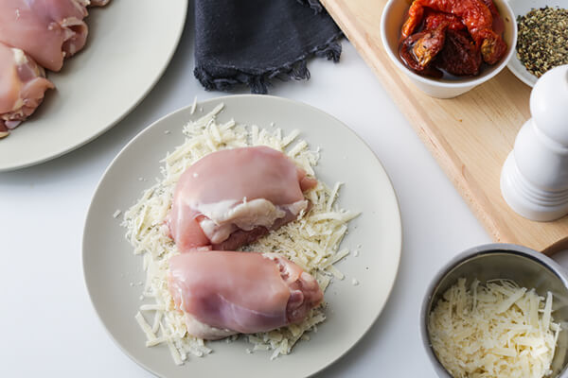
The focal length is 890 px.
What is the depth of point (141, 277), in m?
0.640
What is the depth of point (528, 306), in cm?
59.1
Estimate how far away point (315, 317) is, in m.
0.613
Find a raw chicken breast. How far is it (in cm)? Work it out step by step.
Location: (239, 292)
Edge pixels: (169, 288), (323, 296)
Size in the image = √((323 − 169)² + (296 − 288)²) = 154 px
Physical size ≈ 10.3 cm
Distance from the camera = focal length × physical size ÷ size in the image = 890 × 10.3 ÷ 154 = 59.5 cm
